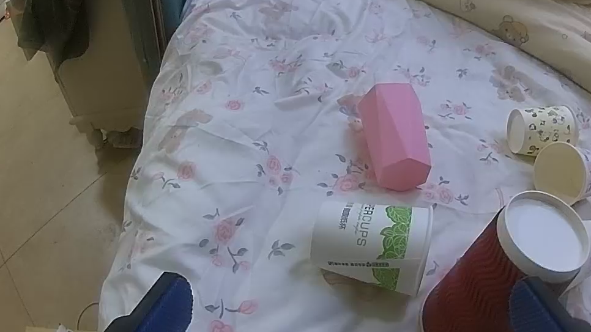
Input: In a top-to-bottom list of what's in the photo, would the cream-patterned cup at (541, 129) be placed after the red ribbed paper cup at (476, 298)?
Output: no
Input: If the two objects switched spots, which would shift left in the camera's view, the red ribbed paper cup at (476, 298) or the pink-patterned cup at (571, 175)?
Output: the pink-patterned cup
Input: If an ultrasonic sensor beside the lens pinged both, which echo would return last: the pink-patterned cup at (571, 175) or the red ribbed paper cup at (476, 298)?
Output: the pink-patterned cup
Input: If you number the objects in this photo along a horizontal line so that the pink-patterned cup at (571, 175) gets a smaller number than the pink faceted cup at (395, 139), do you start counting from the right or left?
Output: right
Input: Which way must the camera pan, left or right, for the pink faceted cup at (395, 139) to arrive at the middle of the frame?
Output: right
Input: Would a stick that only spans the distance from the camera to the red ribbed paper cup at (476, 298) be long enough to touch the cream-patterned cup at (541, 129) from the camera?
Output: no
